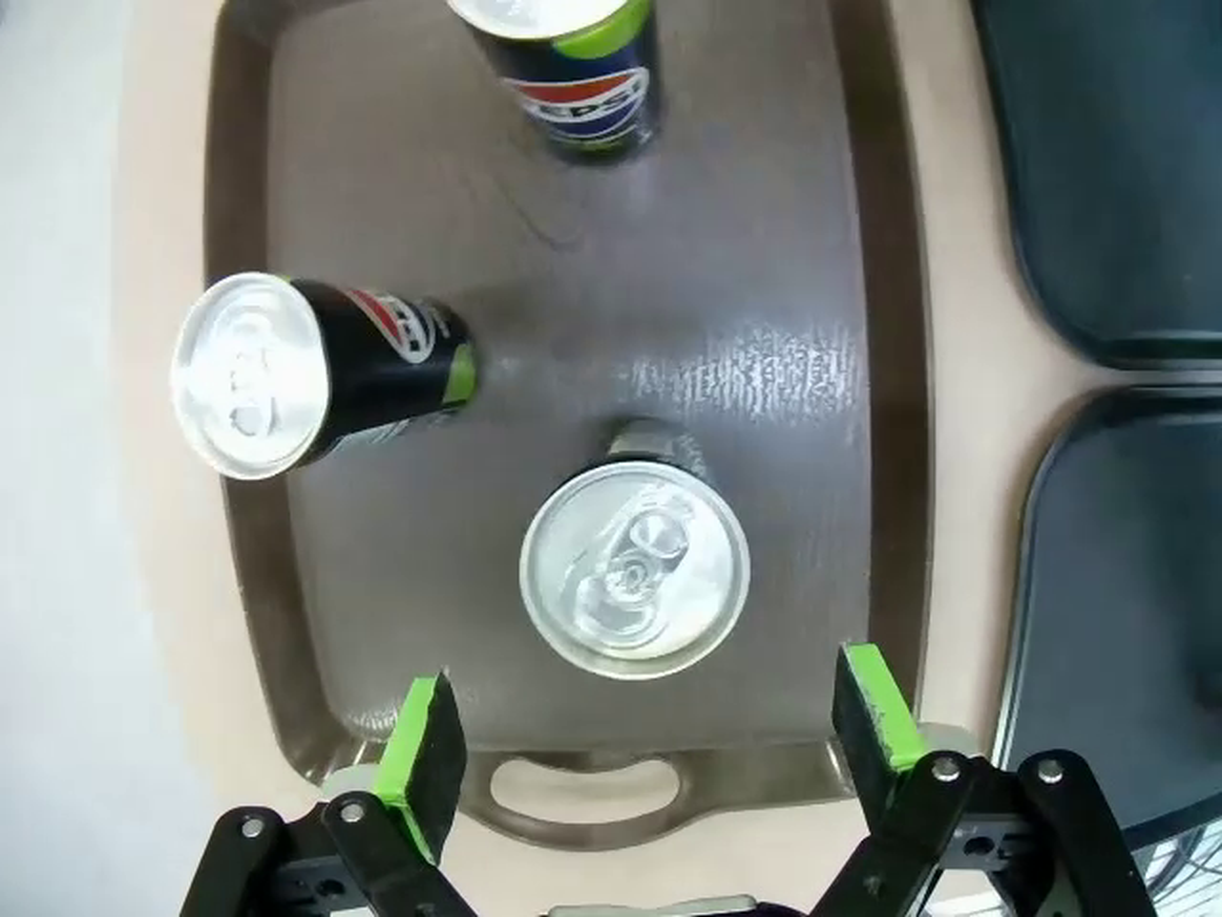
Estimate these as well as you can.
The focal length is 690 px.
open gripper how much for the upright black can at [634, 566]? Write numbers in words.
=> five centimetres
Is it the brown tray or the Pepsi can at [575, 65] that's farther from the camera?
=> the brown tray
